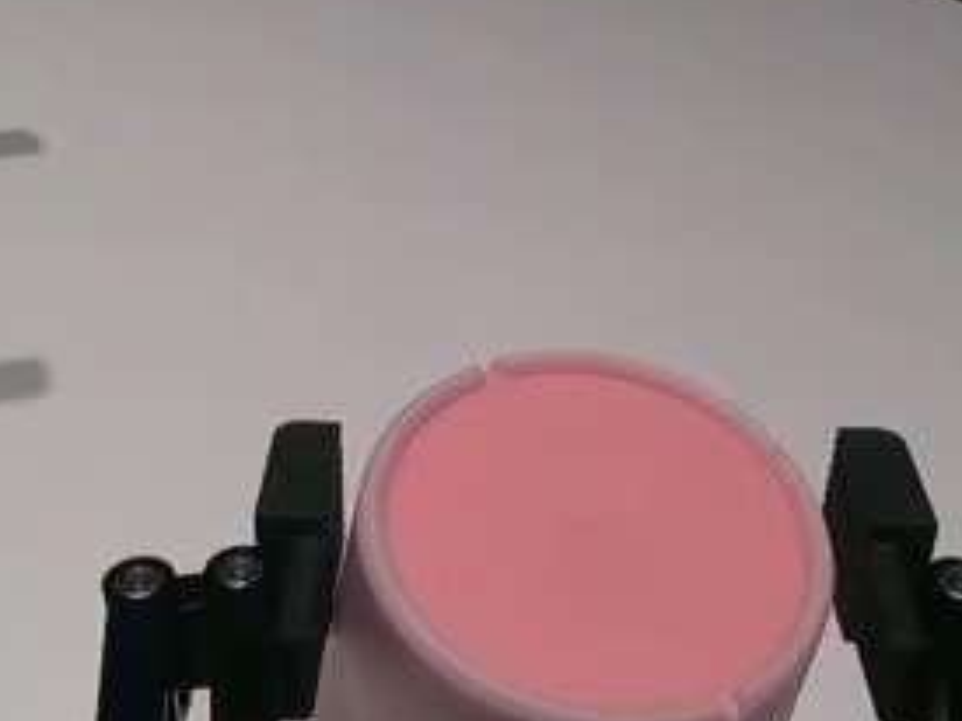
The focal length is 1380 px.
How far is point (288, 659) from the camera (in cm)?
14.7
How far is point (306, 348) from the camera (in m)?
0.289
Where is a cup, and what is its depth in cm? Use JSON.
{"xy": [592, 568], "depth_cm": 14.8}
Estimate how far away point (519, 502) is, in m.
0.154
